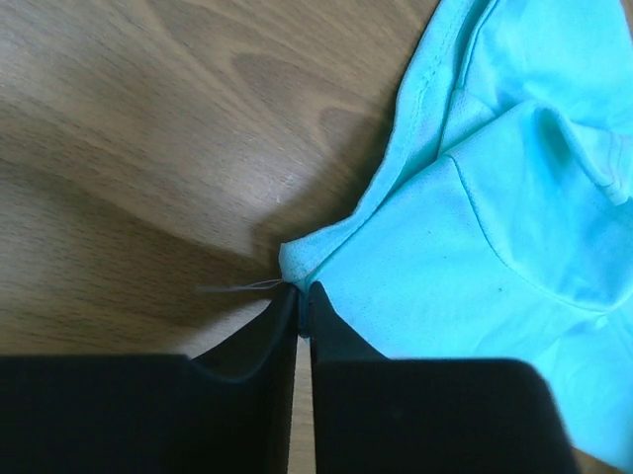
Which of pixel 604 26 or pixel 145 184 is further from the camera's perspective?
pixel 604 26

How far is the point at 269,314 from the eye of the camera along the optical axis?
0.107 meters

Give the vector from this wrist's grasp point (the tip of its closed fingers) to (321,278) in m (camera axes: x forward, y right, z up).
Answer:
(0.008, 0.007, 0.004)

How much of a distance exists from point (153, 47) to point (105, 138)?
0.097 feet

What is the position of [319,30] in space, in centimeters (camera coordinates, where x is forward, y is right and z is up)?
(13.4, 0.0, 7.4)

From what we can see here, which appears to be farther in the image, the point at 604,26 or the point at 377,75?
the point at 604,26

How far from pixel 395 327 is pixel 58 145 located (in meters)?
0.150

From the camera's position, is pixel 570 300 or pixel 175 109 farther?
pixel 570 300

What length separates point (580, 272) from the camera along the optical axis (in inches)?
9.56

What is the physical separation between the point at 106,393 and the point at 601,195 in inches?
10.97

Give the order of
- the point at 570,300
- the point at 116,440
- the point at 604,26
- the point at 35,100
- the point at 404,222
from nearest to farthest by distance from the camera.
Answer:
the point at 116,440 < the point at 35,100 < the point at 404,222 < the point at 604,26 < the point at 570,300

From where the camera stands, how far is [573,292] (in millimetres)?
239

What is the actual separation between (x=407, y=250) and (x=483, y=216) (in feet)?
0.149

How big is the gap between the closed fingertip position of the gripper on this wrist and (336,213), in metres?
0.034

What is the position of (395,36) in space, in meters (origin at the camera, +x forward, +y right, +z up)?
(0.149, 0.030, 0.080)

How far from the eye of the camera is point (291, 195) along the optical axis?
0.476 feet

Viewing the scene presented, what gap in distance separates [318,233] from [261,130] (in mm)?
43

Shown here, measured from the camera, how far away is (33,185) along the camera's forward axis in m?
0.105

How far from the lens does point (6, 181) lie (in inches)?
3.99

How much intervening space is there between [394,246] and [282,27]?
0.096m

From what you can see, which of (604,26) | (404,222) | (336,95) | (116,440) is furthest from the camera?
(604,26)

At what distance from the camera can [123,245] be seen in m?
0.120

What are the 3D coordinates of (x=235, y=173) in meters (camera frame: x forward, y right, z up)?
(0.132, -0.028, 0.023)

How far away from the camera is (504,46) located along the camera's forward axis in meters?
0.170

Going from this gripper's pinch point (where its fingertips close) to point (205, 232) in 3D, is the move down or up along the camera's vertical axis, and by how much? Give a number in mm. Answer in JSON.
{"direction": "up", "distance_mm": 22}

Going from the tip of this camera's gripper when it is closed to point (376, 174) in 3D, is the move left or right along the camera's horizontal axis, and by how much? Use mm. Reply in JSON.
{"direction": "right", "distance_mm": 29}

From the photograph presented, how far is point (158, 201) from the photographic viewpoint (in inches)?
4.81
